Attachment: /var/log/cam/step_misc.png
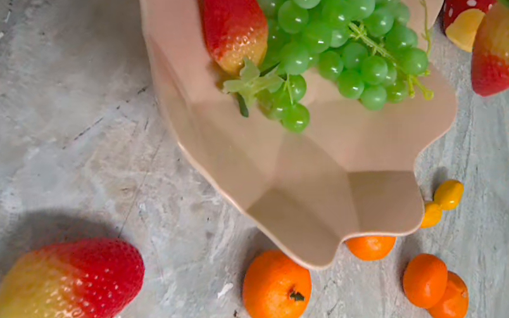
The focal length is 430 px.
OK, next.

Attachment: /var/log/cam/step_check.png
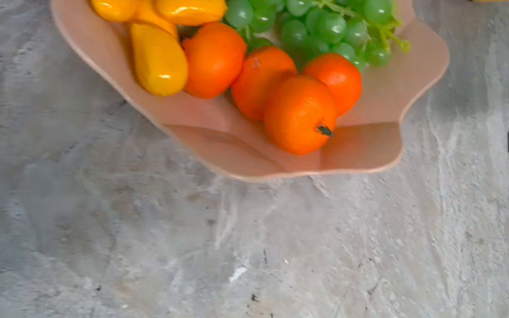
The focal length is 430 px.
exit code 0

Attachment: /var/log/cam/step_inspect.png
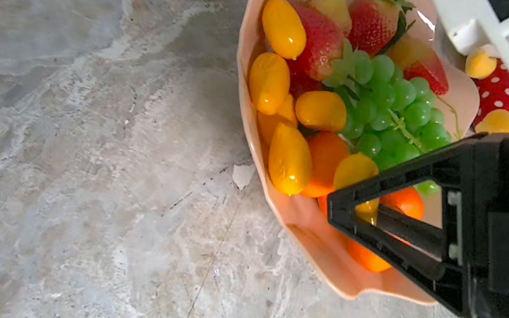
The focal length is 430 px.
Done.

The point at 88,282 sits 0.229m from the camera.
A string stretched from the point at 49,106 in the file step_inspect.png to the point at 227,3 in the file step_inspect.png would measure 0.134m.
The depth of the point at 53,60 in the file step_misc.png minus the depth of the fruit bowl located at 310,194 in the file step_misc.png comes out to -0.047m.
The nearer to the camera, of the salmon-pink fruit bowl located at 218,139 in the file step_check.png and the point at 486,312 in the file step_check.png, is the salmon-pink fruit bowl located at 218,139 in the file step_check.png.
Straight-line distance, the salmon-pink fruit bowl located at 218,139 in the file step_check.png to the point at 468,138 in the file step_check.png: 0.242m.
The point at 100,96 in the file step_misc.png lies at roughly 0.226m from the camera.
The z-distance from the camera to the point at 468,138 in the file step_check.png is 0.356m.
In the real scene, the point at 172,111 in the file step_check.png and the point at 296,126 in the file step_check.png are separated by 0.066m, point to point.
